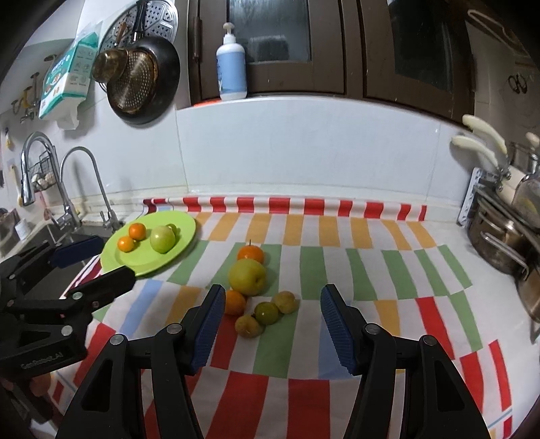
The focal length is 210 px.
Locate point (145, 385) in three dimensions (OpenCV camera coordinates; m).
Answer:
(-0.142, 0.170, 0.151)

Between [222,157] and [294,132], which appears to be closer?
[294,132]

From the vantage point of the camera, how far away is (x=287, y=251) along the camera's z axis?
0.35m

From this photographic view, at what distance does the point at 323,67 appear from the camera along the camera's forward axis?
336 millimetres

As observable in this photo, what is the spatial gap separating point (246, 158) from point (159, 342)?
40.4 centimetres

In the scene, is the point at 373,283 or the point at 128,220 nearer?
the point at 373,283

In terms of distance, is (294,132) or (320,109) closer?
(320,109)

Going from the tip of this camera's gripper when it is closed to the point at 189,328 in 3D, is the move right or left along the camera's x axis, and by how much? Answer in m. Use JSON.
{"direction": "left", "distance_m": 0.037}

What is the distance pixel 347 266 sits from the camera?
30.9cm

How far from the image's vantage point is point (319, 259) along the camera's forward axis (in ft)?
1.07

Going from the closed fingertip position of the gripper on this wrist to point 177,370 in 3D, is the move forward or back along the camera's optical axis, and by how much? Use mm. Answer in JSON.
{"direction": "back", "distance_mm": 78}

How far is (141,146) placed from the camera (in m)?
0.41

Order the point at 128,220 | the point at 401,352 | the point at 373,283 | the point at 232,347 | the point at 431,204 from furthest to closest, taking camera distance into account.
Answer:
the point at 128,220 > the point at 431,204 > the point at 373,283 > the point at 232,347 > the point at 401,352

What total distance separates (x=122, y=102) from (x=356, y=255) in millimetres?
590

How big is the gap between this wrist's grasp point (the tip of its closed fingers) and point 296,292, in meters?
0.15

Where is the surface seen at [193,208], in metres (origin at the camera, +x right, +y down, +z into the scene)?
(-0.193, -0.058, 0.475)

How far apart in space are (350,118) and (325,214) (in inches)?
8.25

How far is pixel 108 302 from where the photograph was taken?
9.5 centimetres

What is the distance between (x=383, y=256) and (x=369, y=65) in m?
0.41

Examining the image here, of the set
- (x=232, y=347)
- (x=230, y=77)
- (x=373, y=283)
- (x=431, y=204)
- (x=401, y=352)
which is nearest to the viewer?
(x=401, y=352)

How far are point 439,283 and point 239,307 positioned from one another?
313 millimetres

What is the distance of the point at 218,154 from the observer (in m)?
0.42

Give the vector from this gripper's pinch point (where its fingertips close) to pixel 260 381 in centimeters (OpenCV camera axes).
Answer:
(-1.4, 11.5, 4.3)

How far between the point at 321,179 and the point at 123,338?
1.395ft

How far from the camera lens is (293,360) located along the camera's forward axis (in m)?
0.19

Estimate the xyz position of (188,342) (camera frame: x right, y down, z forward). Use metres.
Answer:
(-0.033, 0.043, 0.069)

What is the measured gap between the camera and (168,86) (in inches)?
12.29
